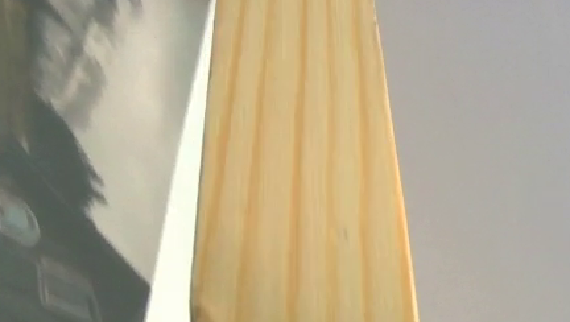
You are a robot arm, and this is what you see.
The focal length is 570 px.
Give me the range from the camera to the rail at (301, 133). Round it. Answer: approximately 7cm
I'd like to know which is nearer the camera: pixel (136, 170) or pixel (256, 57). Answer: pixel (256, 57)
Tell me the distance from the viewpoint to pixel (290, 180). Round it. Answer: approximately 7cm
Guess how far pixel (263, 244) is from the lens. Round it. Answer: approximately 6cm
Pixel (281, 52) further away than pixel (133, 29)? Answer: no
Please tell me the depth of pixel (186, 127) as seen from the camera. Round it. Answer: approximately 38cm
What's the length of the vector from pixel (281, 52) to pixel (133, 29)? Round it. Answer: approximately 30cm
